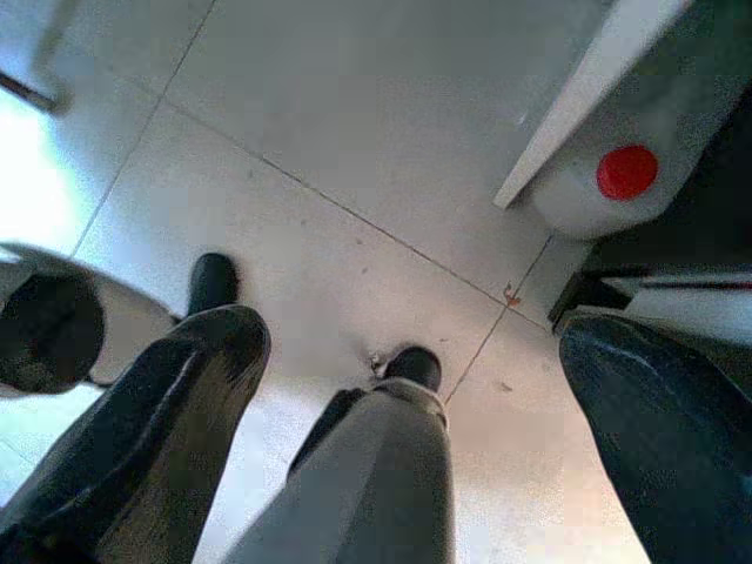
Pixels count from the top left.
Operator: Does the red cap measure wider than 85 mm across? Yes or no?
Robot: no
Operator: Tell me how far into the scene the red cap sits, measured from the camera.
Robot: approximately 443 mm
